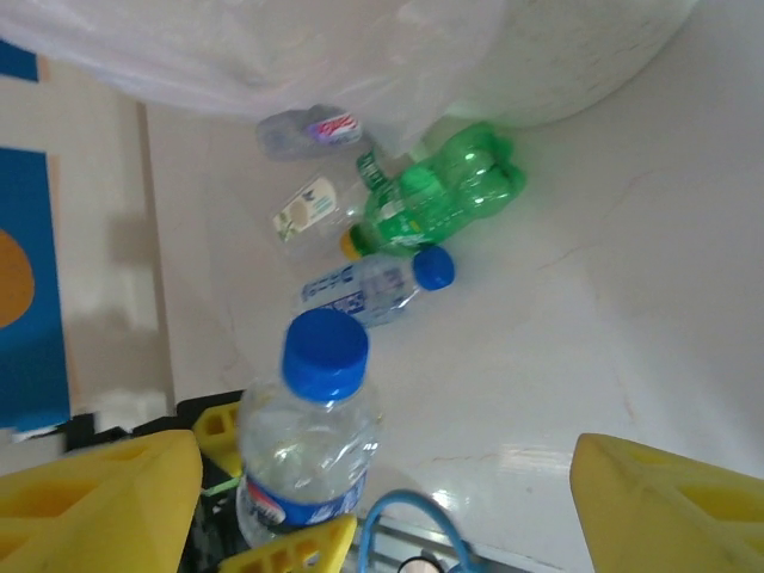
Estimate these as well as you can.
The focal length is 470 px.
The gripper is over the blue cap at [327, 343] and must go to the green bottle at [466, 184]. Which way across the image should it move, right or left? right
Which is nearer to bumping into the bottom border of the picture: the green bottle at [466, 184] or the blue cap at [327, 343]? the blue cap
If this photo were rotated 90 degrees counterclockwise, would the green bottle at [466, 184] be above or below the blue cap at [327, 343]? above
